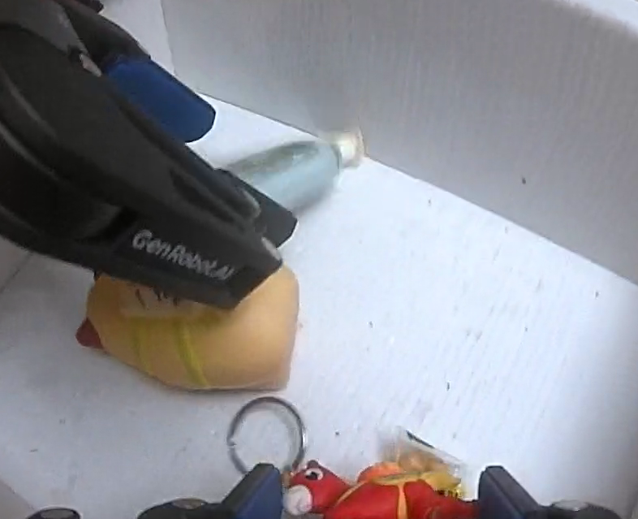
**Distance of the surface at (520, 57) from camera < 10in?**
yes

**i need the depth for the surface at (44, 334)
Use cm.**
approx. 23cm

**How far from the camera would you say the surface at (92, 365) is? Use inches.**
approx. 9in

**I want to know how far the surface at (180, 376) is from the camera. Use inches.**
approx. 8in

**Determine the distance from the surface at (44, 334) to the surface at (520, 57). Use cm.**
approx. 21cm

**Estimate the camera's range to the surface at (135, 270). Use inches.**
approx. 4in

